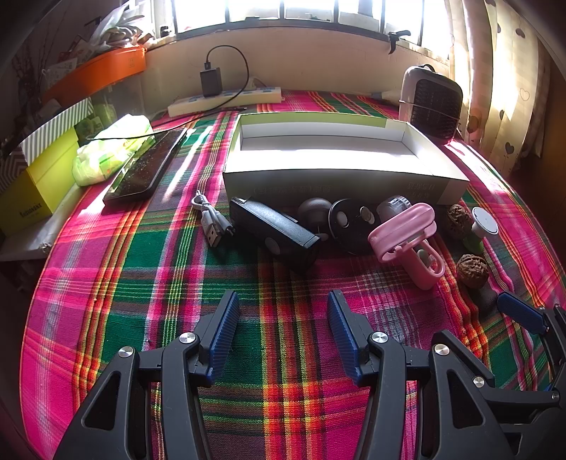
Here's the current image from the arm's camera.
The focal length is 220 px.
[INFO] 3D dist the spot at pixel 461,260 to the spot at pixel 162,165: 31 centimeters.
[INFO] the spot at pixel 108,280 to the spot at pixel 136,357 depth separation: 7 centimeters.
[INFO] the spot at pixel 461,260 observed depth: 13 centimeters.
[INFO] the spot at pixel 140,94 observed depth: 39 centimeters.
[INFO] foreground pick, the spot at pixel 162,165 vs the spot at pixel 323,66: The spot at pixel 162,165.
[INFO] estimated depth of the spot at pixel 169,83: 42 centimeters.
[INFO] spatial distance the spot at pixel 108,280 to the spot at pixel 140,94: 55 centimeters.
